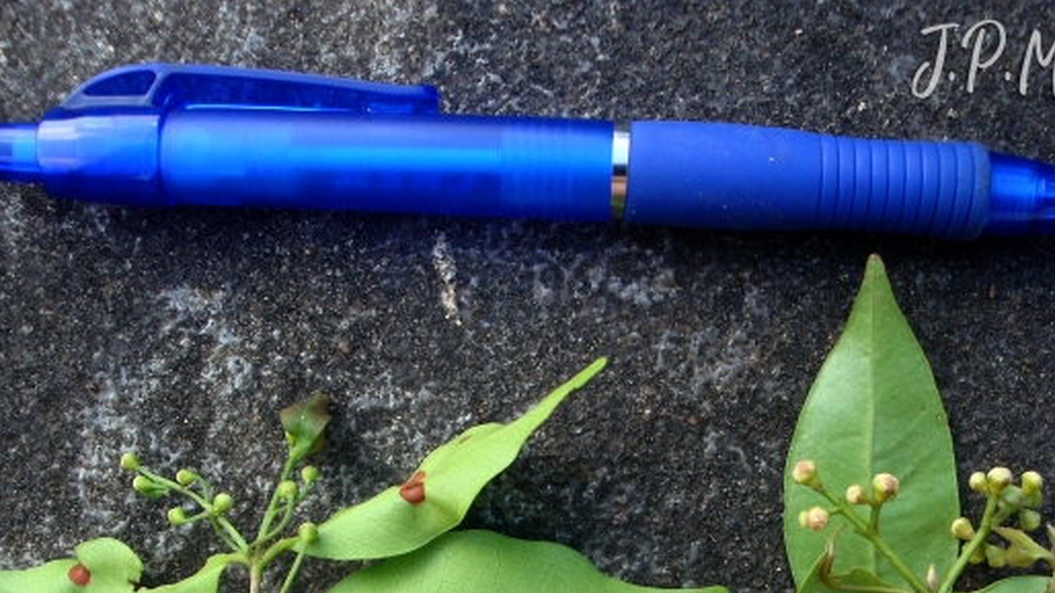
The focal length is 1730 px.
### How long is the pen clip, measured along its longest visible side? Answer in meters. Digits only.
0.049

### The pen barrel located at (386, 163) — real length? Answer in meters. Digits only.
0.056

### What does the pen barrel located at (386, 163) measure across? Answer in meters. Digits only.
0.011

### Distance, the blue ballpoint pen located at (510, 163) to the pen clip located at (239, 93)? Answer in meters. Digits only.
0.037

